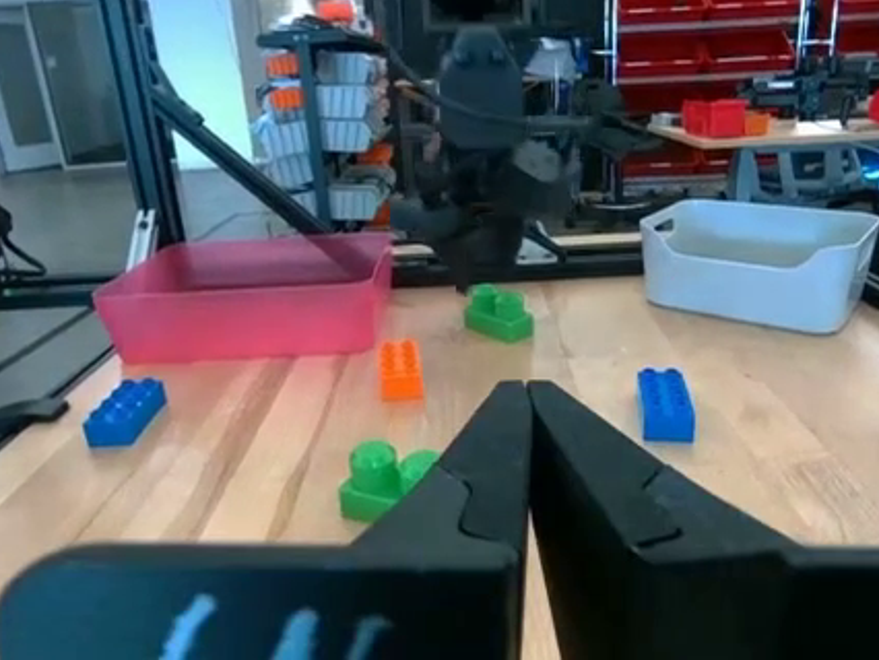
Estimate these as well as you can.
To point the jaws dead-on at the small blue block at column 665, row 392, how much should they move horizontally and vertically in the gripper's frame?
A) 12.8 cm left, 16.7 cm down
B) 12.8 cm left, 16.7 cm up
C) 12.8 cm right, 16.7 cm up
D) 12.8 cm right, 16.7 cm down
D) 12.8 cm right, 16.7 cm down
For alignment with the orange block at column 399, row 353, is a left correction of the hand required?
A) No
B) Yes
B) Yes
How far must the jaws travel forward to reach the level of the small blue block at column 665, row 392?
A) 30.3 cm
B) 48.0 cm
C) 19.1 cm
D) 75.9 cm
A) 30.3 cm
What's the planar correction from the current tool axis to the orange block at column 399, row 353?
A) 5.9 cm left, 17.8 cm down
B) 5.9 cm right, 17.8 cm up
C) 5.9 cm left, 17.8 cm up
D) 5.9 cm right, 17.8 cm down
A) 5.9 cm left, 17.8 cm down
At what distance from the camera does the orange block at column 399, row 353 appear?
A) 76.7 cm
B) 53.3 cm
B) 53.3 cm
